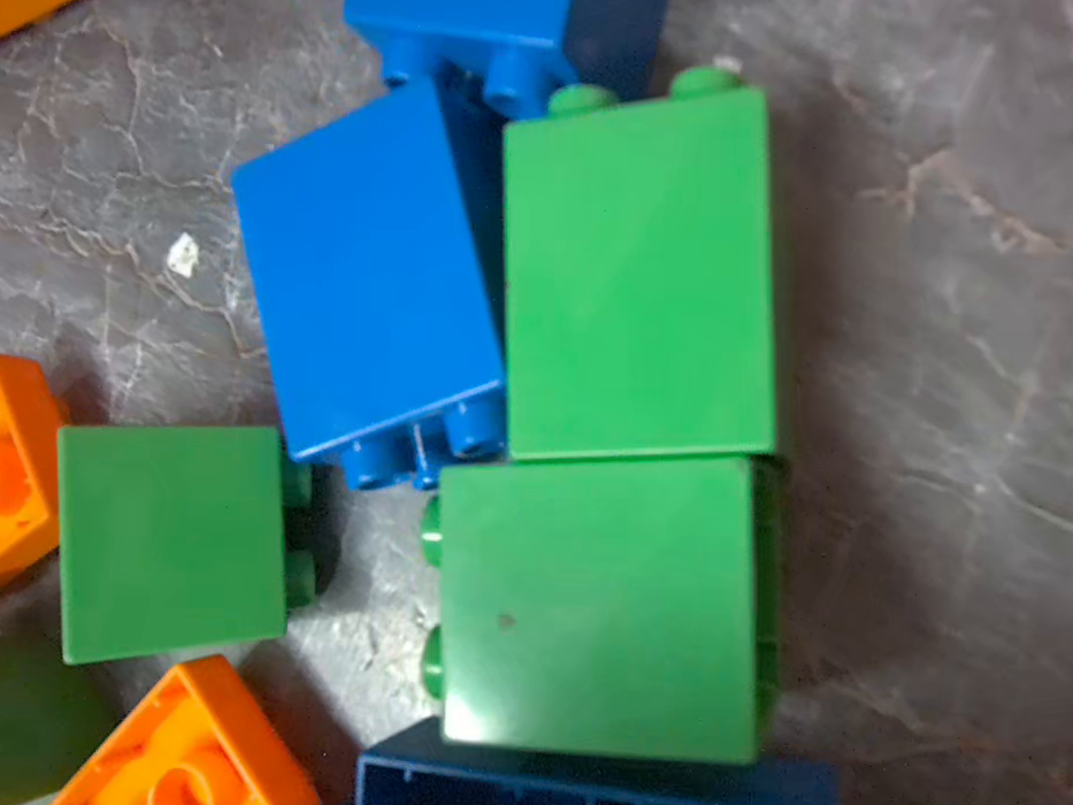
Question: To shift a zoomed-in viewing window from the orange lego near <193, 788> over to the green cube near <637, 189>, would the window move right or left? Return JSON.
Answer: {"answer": "right"}

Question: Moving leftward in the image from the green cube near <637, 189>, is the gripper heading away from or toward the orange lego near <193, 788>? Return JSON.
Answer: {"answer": "toward"}

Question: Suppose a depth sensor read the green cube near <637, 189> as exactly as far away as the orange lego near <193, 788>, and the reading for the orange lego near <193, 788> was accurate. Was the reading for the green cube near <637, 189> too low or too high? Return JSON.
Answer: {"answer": "too high"}

